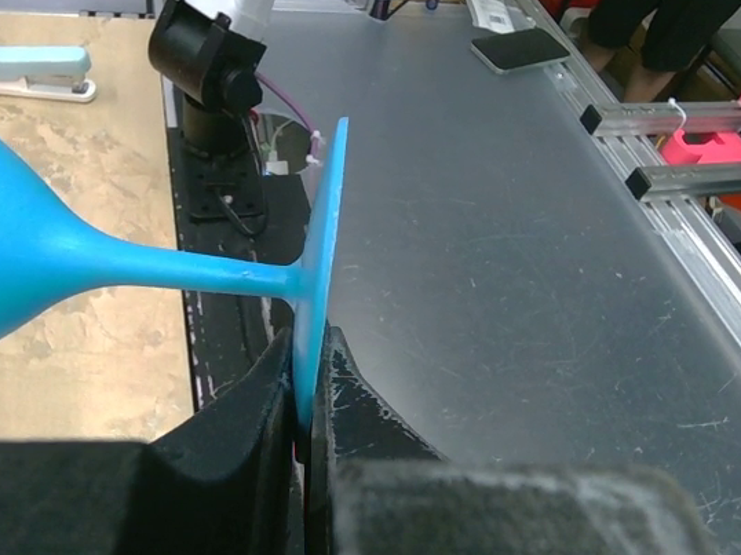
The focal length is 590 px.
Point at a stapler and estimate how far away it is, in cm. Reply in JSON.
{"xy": [36, 70], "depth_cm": 57.4}
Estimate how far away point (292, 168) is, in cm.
59.1
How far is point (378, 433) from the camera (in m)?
0.084
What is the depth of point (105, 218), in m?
0.519
